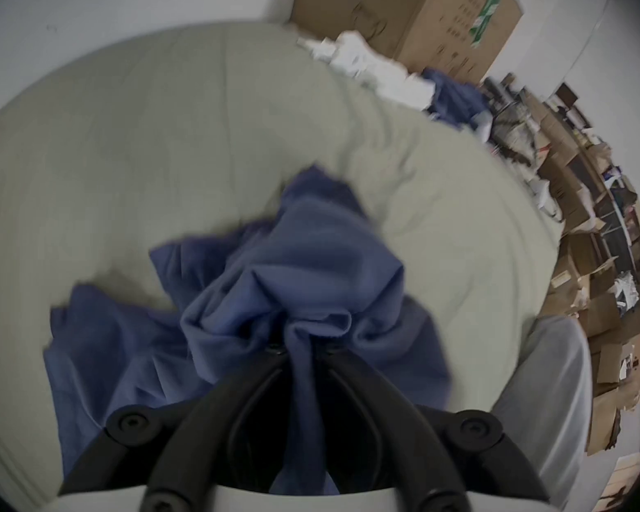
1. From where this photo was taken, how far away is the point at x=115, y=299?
Around 14.2 centimetres.
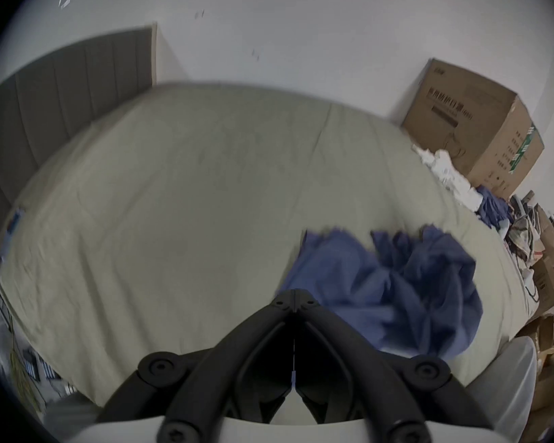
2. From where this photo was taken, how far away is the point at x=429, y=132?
Around 68.8 centimetres.
